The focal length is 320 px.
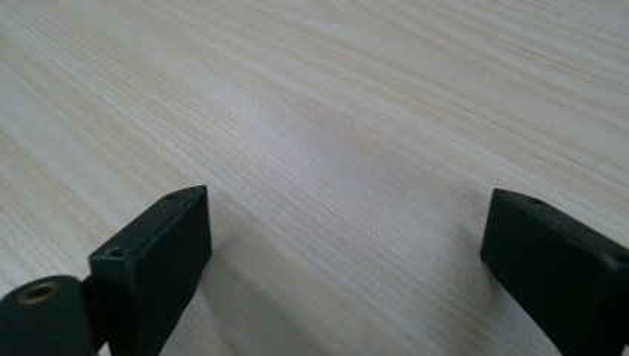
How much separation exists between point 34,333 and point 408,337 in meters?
0.08

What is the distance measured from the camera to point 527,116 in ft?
0.42

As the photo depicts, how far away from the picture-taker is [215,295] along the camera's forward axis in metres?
0.10

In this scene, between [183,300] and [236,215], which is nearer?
[183,300]

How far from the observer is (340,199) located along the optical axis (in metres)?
0.11

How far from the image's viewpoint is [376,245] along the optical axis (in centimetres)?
10.4

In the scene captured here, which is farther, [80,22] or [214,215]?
[80,22]

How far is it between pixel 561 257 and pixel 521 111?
85 mm

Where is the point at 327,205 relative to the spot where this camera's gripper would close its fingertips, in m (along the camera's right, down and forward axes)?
(-0.004, 0.003, -0.002)

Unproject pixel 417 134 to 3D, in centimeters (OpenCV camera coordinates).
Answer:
(4.0, -1.7, 12.4)

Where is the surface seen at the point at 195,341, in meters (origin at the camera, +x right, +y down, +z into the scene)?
(-0.034, 0.047, 0.091)

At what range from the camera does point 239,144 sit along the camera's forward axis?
12.2 cm

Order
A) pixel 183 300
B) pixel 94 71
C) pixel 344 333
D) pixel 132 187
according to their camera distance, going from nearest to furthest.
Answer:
pixel 183 300 < pixel 344 333 < pixel 132 187 < pixel 94 71

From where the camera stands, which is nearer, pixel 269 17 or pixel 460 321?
pixel 460 321

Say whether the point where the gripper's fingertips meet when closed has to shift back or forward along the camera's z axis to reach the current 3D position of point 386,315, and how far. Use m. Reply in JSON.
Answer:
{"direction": "back", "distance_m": 0.018}

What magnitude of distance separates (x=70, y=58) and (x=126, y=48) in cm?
2.5

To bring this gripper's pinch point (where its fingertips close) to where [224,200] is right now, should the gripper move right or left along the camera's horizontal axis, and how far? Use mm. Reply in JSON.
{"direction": "left", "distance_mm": 40}

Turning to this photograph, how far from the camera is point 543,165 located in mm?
118

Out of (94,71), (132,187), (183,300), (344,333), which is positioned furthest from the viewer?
(94,71)

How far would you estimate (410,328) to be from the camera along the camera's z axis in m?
0.09

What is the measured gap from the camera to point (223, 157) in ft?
0.39

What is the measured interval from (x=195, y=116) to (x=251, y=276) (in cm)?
6.8

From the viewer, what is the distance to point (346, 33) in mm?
151

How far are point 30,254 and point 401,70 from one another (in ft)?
0.50

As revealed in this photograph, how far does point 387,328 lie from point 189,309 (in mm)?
58

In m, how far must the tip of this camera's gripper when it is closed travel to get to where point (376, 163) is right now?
0.02

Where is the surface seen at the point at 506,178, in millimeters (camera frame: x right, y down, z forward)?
(69, 0, 115)
